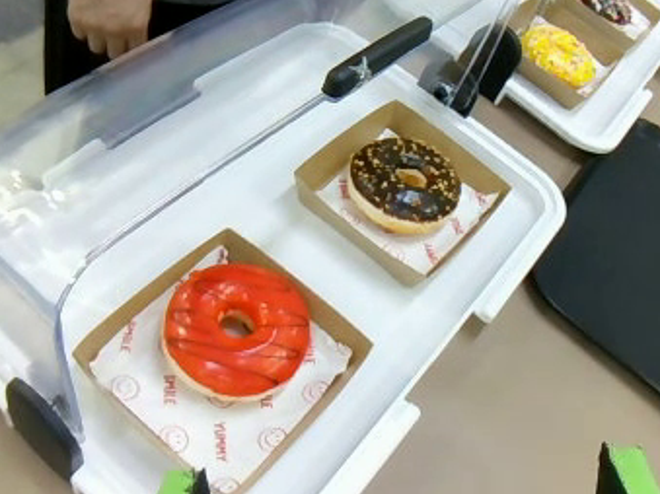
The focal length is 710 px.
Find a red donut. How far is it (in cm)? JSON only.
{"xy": [238, 319], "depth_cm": 44.3}
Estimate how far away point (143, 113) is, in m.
0.347
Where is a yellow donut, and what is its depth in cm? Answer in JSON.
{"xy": [550, 47], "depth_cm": 73.8}
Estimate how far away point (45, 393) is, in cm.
33.9
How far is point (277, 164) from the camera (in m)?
0.558
